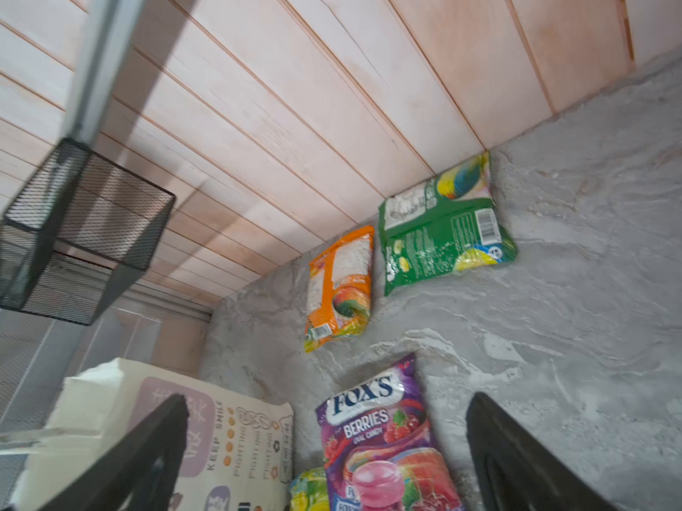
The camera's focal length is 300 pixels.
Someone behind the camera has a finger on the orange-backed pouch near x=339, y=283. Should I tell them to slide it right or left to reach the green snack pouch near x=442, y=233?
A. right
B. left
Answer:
A
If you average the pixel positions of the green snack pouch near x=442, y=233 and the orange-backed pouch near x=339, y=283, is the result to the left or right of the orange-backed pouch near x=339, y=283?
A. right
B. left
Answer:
A
